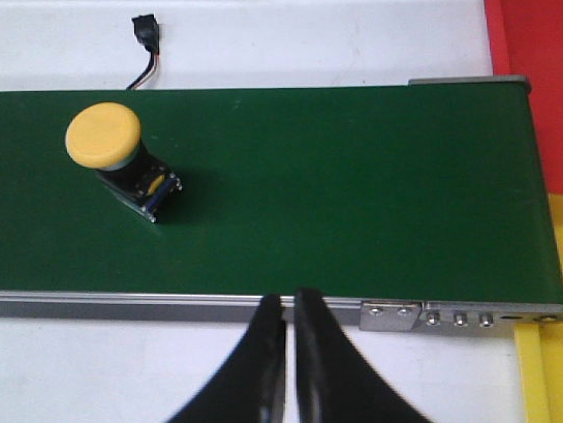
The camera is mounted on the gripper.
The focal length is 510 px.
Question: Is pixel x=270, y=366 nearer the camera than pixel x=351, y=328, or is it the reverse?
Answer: pixel x=270, y=366

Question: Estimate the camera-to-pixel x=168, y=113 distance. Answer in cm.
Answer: 34.8

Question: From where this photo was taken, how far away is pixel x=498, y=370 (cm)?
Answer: 32.5

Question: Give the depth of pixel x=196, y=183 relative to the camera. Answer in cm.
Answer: 32.4

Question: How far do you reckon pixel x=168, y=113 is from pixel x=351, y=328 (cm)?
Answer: 19.2

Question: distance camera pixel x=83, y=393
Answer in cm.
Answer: 34.9

